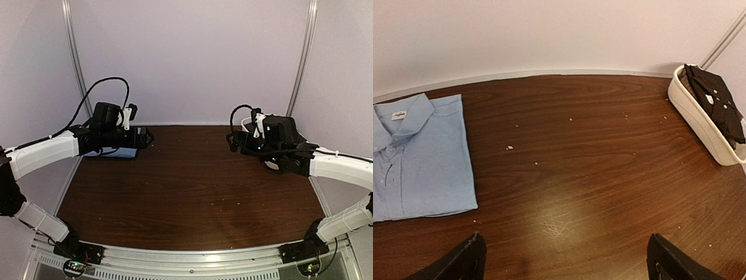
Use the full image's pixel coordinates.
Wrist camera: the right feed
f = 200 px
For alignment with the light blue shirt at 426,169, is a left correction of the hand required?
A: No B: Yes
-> B
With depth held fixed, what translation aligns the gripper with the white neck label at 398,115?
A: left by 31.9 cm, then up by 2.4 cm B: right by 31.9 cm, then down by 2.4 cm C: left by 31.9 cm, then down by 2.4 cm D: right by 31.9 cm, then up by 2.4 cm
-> A
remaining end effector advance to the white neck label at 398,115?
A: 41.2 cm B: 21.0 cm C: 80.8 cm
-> B
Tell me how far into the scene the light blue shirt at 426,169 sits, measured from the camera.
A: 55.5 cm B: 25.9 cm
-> B
